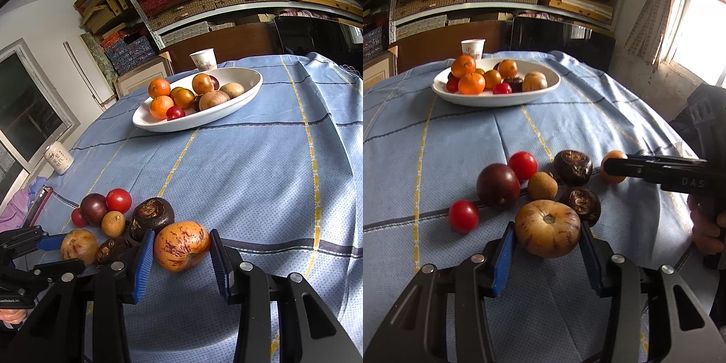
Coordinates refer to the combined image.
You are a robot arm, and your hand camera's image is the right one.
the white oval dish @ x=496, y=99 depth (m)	0.214
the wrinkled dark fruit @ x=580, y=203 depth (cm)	14.7
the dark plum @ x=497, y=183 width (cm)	3.5
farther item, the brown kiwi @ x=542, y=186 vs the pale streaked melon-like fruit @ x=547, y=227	brown kiwi
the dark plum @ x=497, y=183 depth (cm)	13.0
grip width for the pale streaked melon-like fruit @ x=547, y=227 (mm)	44
